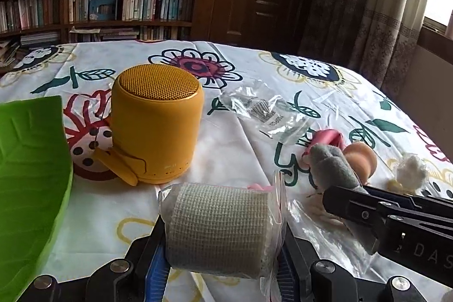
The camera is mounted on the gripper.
[request] With the gripper opened to 5 in, will the yellow speaker fit between the fingers?
[reply] Yes
[request] Hey, which is nearer the camera, the beige bandage roll or the yellow speaker? Tell me briefly.
[reply] The beige bandage roll, I think.
[request] Determine the length of the yellow speaker. Tell me briefly.
[reply] around 4.0 in
[request] How far does the beige bandage roll @ (220, 230) sit from the yellow speaker @ (156, 127)? Tell me briefly.
[reply] It comes to 4.0 in.
